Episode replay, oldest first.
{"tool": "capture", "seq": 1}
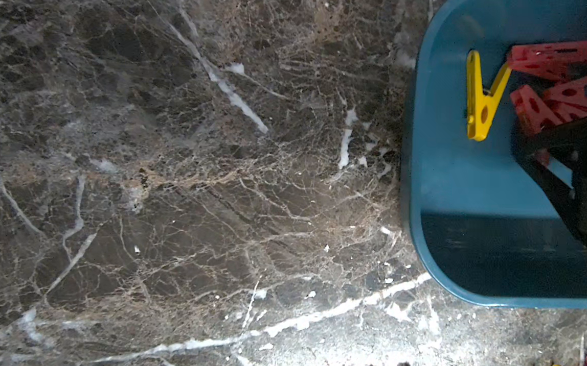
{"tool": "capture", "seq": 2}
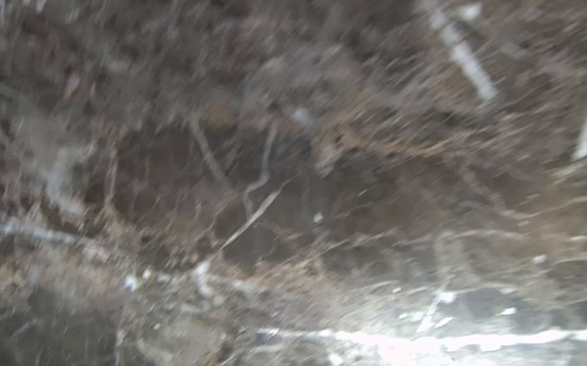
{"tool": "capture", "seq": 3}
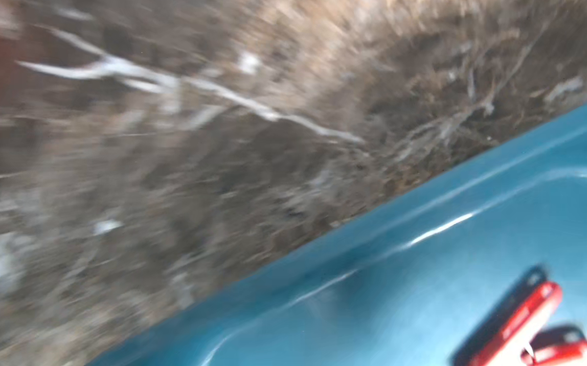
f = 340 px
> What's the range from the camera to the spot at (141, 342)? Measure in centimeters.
~10.0 centimeters
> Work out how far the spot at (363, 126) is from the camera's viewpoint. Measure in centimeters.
~15.2 centimeters
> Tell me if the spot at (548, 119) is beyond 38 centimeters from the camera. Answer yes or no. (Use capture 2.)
no
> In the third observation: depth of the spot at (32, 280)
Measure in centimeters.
~19.8 centimeters
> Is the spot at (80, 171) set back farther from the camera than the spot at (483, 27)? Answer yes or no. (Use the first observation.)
yes
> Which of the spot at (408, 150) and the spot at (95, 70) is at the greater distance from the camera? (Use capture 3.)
the spot at (95, 70)
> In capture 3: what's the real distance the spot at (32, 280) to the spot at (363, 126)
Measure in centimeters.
~17.9 centimeters
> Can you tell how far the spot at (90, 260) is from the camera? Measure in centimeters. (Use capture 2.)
~22.4 centimeters
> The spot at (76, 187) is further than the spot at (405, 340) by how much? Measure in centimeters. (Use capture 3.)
~5.5 centimeters
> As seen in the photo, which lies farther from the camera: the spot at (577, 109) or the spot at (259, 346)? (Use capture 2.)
the spot at (259, 346)
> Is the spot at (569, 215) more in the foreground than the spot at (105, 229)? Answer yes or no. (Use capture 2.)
yes
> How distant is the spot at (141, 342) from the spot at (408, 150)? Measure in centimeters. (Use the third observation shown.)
~11.4 centimeters
